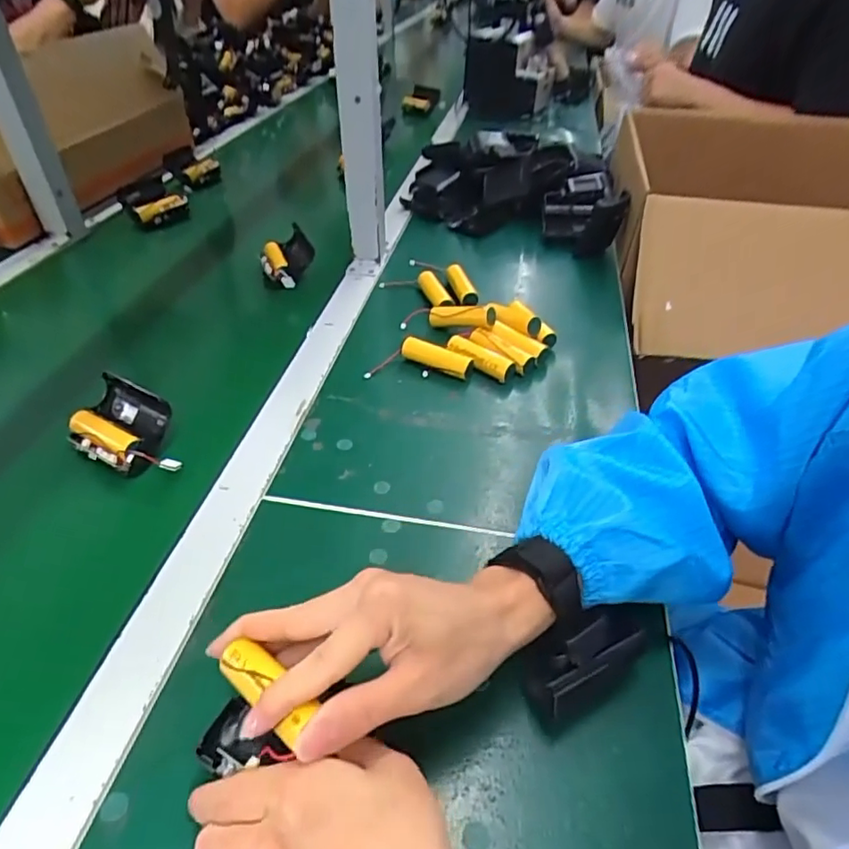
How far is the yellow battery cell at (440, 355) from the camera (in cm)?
56.9
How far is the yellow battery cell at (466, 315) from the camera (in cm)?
60.8
